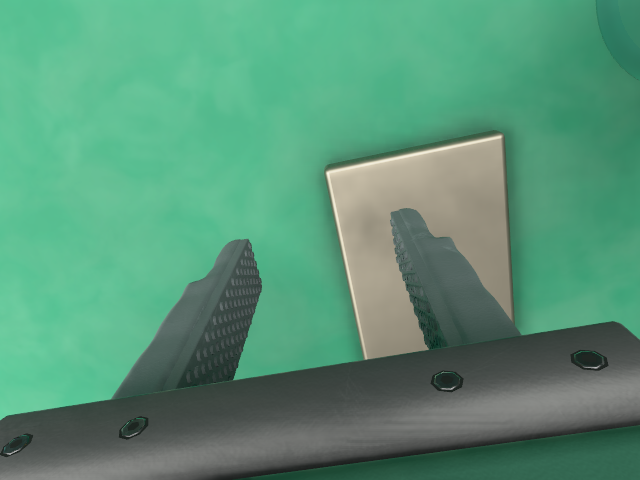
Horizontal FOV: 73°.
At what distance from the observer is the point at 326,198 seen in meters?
0.234

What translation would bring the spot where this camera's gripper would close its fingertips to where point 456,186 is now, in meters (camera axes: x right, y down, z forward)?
(0.067, -0.031, 0.033)

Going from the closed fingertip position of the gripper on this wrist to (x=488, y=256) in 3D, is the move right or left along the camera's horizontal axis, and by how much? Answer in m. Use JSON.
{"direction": "right", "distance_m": 0.088}

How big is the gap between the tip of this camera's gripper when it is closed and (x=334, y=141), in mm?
67

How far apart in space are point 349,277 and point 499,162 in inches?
3.79

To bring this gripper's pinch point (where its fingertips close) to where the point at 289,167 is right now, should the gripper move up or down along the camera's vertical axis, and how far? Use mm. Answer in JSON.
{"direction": "up", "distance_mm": 43}

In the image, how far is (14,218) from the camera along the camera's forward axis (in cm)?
24.2

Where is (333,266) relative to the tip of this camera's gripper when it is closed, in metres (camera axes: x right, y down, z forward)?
(0.006, 0.011, 0.064)

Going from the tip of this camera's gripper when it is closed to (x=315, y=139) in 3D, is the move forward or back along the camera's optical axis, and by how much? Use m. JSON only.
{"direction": "forward", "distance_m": 0.037}

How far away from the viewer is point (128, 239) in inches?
9.66

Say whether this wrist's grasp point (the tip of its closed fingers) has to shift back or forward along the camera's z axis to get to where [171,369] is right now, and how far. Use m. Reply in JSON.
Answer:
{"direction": "back", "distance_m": 0.082}

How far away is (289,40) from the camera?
8.09 inches

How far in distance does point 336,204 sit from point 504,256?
3.72 inches

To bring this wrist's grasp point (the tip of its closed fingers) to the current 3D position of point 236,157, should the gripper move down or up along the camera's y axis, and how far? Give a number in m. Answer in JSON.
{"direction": "up", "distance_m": 0.048}

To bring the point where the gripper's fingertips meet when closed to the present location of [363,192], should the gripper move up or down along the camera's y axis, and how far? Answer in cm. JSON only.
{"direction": "up", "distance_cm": 2.9}

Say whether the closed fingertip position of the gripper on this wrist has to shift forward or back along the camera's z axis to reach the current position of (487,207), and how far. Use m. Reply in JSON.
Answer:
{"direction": "forward", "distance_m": 0.036}

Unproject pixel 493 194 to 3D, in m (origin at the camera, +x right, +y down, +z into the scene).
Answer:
(0.088, -0.023, 0.219)

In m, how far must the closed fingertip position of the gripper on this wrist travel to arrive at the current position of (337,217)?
0.044

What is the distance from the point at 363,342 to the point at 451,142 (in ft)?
0.400

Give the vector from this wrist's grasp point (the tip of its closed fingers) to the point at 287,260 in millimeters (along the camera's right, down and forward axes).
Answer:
(-20, 7, 63)
